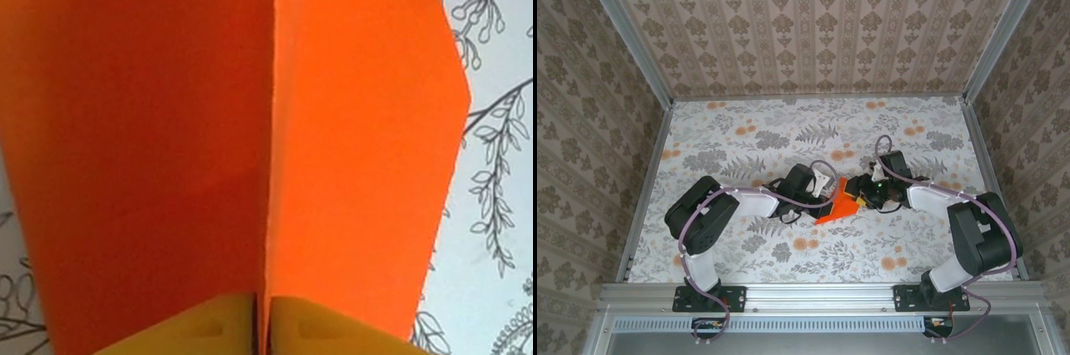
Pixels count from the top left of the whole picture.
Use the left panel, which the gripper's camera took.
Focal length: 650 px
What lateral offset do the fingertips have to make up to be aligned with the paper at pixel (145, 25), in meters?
left by 0.019 m
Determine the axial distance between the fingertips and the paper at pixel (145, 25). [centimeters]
3.5 cm
